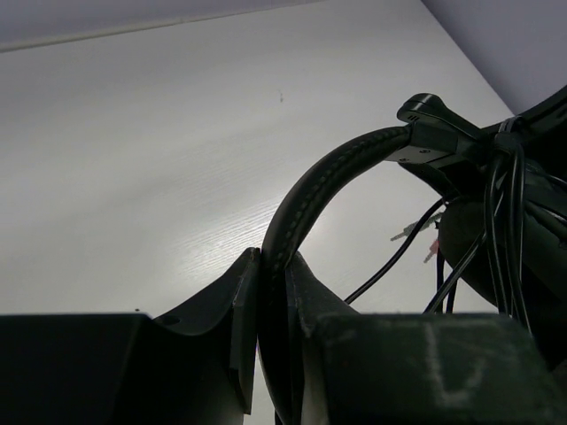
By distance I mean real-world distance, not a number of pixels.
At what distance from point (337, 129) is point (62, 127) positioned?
393 millimetres

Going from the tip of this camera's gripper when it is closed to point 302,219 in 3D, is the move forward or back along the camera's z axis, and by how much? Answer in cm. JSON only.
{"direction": "back", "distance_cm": 2.4}

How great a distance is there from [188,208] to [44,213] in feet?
0.533

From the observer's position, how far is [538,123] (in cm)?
20.2

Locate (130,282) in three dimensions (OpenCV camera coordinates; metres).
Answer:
(-0.178, 0.074, 0.395)

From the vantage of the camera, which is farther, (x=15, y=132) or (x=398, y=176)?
(x=398, y=176)

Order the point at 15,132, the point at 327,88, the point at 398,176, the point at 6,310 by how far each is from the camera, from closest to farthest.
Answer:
the point at 6,310, the point at 15,132, the point at 398,176, the point at 327,88

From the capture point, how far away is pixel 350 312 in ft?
0.262

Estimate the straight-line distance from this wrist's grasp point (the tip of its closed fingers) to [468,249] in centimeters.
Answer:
10.1

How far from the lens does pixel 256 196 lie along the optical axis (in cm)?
47.7

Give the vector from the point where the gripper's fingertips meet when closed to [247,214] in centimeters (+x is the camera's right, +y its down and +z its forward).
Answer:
(-4.5, -2.0, 31.4)

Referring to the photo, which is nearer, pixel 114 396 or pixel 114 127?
pixel 114 396

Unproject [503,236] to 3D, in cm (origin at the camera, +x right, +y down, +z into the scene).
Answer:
(9.8, 0.9, 15.5)

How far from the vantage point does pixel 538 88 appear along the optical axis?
0.654 metres

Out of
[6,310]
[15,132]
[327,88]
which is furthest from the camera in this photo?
[327,88]

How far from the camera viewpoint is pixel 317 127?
21.72 inches

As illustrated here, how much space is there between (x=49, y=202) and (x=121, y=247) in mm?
102

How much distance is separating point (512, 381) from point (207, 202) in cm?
44.5

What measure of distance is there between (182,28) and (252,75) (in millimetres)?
142

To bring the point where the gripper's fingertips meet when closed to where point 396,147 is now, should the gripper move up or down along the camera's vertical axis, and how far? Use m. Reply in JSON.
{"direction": "up", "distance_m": 0.046}

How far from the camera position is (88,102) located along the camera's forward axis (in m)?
0.470

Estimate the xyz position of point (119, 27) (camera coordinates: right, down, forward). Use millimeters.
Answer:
(-262, -298, 538)

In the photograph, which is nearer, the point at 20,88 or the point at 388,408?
the point at 388,408

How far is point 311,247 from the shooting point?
1.534 ft

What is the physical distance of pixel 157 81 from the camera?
20.17 inches

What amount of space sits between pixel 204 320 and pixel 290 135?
18.97 inches

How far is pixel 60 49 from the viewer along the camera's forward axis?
49.3cm
